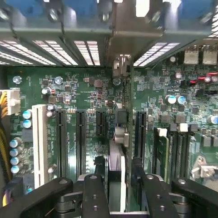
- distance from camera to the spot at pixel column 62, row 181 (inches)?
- 4.0 inches
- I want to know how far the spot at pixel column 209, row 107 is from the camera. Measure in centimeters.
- 18.6 centimeters
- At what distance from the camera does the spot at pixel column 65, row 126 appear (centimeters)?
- 18.2 centimeters
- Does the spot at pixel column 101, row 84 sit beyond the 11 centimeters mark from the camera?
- yes
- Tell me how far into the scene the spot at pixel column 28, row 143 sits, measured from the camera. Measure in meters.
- 0.183 meters
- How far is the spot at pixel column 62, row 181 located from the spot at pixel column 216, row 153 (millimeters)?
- 169 millimeters
